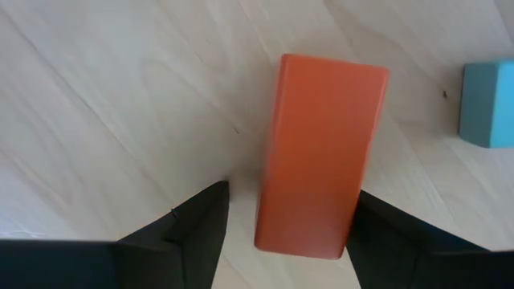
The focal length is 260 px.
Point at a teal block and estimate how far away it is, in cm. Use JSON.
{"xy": [486, 127], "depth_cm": 9.5}
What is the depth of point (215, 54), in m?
0.105
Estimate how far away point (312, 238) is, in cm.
8.3
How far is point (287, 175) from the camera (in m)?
0.078
